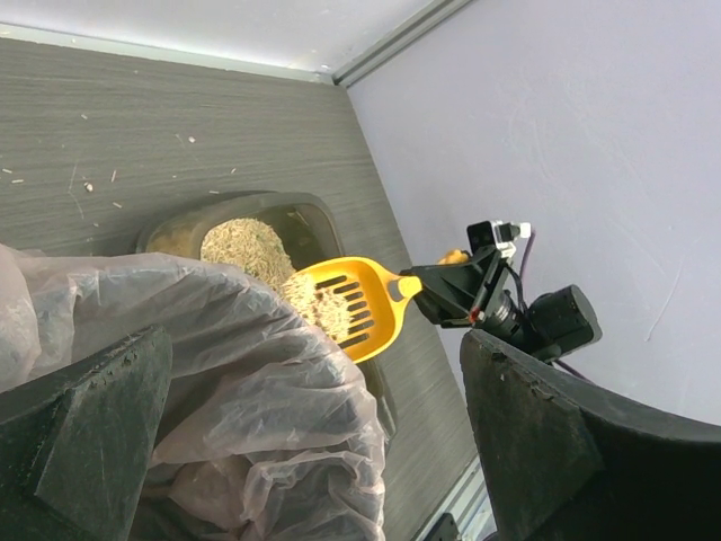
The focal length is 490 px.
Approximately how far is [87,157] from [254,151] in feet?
0.771

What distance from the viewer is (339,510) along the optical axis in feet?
0.886

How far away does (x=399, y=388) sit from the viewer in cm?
75.5

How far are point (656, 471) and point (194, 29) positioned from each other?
667mm

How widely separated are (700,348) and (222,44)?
0.791 meters

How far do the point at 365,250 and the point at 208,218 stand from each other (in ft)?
1.272

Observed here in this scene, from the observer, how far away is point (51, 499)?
0.258 feet

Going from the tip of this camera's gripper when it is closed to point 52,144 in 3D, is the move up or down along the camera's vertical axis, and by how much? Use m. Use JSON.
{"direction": "up", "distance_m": 0.139}

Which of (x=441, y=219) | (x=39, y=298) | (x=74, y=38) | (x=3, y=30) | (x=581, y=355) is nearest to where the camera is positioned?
(x=39, y=298)

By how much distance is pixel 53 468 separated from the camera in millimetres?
79

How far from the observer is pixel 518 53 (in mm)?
762

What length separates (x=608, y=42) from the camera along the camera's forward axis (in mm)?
702

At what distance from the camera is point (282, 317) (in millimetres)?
258

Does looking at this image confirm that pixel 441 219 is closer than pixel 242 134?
No

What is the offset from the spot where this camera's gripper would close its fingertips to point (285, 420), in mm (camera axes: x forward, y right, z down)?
(126, -29, 67)

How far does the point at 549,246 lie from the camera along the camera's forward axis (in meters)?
0.798

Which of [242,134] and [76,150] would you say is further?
[242,134]

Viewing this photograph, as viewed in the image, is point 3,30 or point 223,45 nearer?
point 3,30

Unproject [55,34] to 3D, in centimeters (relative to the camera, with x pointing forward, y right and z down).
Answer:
(47.8, -31.6, -24.5)

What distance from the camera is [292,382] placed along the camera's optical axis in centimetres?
27.0

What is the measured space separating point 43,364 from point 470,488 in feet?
2.600

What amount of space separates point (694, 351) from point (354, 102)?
26.74 inches

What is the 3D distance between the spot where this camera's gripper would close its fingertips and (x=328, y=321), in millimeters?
334

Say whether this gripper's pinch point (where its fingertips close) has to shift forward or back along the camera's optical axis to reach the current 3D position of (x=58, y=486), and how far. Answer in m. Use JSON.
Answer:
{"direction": "back", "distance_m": 0.068}

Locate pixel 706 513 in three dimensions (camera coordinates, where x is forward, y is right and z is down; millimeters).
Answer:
(59, 40, 28)

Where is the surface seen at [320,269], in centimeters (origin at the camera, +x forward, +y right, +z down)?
(48.3, -4.1, 0.0)

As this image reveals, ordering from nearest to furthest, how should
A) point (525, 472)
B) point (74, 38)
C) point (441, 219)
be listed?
point (525, 472), point (74, 38), point (441, 219)
